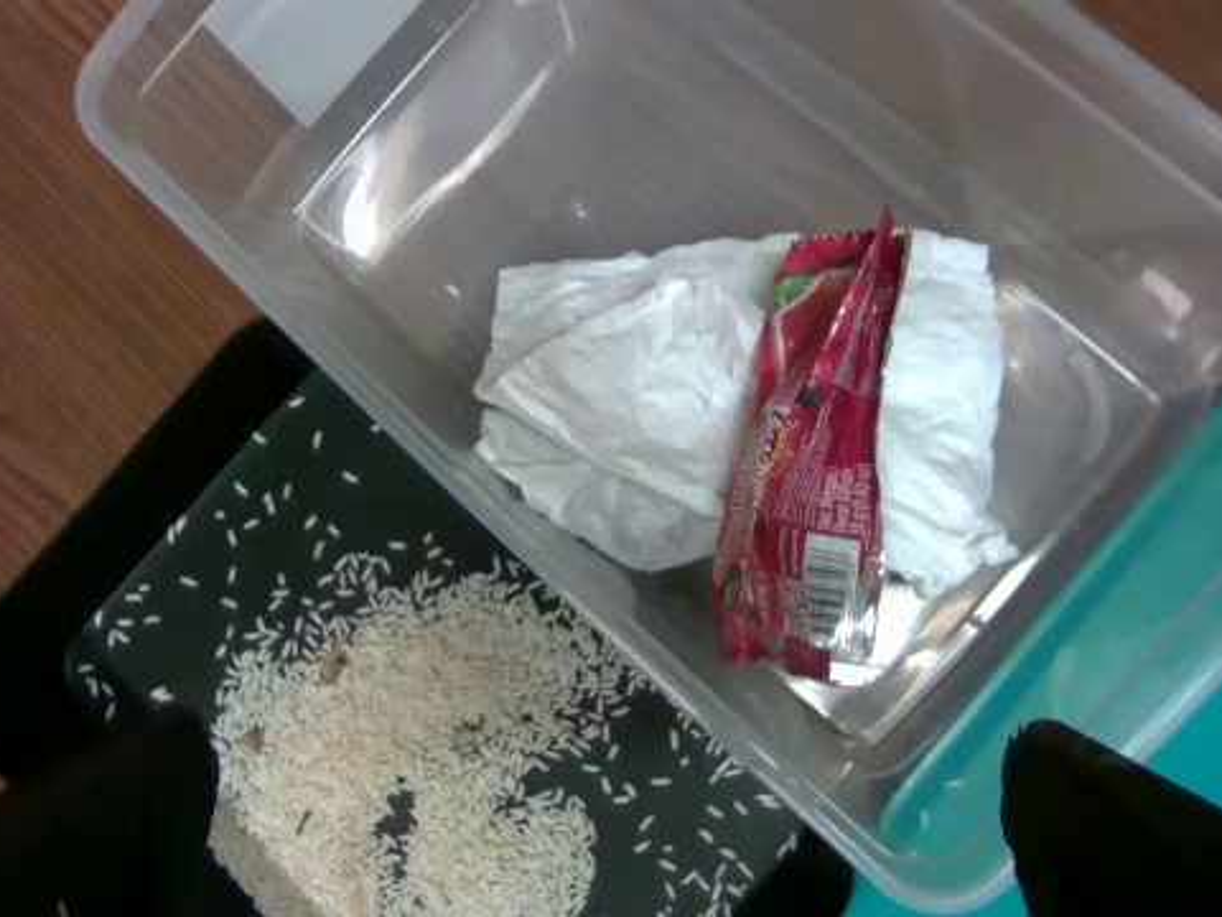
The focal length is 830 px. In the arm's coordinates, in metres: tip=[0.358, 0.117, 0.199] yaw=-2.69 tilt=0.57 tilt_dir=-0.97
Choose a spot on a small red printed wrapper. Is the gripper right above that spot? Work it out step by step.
Small red printed wrapper: pixel (800, 536)
Going straight down, the gripper lands at: (649, 649)
Error right in the picture ~ 0.042 m
Error up in the picture ~ 0.029 m
Picture right, in the arm's axes = (cos(yaw), sin(yaw)) = (cos(-2.69), sin(-2.69)) = (-0.900, -0.436)
Picture up, in the arm's axes = (-sin(yaw), cos(yaw)) = (0.436, -0.900)
Move = error right * picture right + error up * picture up = 0.042 * (-0.900, -0.436) + 0.029 * (0.436, -0.900) = (-0.025, -0.044) m
New position = tip + move = (0.358, 0.117) + (-0.025, -0.044) = (0.333, 0.073) m
Length of the move = sqrt((-0.025)**2 + (-0.044)**2) = 0.051 m
Lined up (within 0.02 m)? 0.051 >= 0.02, so no
